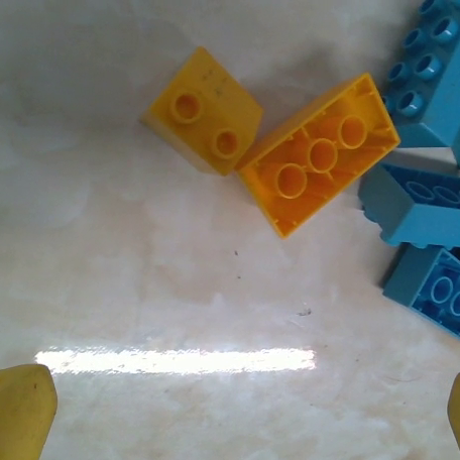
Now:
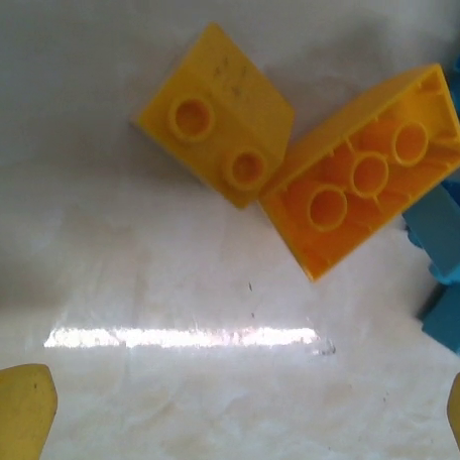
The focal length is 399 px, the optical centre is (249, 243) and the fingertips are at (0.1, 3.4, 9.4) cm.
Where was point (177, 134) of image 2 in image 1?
[176, 117]
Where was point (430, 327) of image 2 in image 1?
[388, 291]
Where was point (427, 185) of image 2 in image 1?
[369, 164]
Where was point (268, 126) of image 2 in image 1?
[242, 116]
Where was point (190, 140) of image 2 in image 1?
[185, 122]
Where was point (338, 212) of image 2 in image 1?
[300, 184]
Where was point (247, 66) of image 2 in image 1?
[227, 76]
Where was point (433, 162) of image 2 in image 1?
[373, 148]
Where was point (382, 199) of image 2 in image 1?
[335, 175]
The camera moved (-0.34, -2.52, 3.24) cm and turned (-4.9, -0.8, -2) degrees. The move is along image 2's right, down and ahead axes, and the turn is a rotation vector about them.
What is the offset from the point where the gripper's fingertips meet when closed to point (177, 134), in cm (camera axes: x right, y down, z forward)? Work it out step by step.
Match in image 1: (176, 117)
Lens distortion: small
With the camera's turn undone = (176, 117) rotated by (4.9, 0.8, 2) degrees = (185, 76)
Disparity in y = 76 - 134 = -58 px
Pixels from centre = 76 - 243 = -167 px
Depth = (focal length · move down - pixels from centre · move ahead) / disparity = (399 · (-2.52) - (-167) · 3.24) / (-58) = (-1005.48 - (-541.08)) / (-58) = -464.4 / (-58) = 8.0 cm
Right of the camera = (x - centre x) · depth / focal length = (177 - 249) · 8.0 / 399 = -1.4 cm
Down from the camera = (y - centre y) · depth / focal length = (134 - 243) · 8.0 / 399 = -2.2 cm
Offset = (right, down, depth) - fingertips = (-1.4, -2.2, 8.0) - (0.1, 3.4, 9.4) = (-1.5, -5.6, -1.4) cm
If I closed now, would that point be between the fingertips? no
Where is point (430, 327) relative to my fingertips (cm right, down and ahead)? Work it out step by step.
Match in image 1: (388, 291)
Lens distortion: small
With the camera's turn undone = (388, 291) rotated by (4.9, 0.8, 2) degrees = (392, 262)
Disparity in y = 262 - 327 = -65 px
Pixels from centre = 262 - 243 = 19 px
Depth = (focal length · move down - pixels from centre · move ahead) / disparity = (399 · (-2.52) - 19 · 3.24) / (-65) = (-1005.48 - 61.56) / (-65) = -1067.04 / (-65) = 16.4 cm
Right of the camera = (x - centre x) · depth / focal length = (430 - 249) · 16.4 / 399 = 7.4 cm
Down from the camera = (y - centre y) · depth / focal length = (327 - 243) · 16.4 / 399 = 3.5 cm
Offset = (right, down, depth) - fingertips = (7.4, 3.5, 16.4) - (0.1, 3.4, 9.4) = (7.3, 0.1, 7.0) cm
If I closed now, would that point be between the fingertips? no
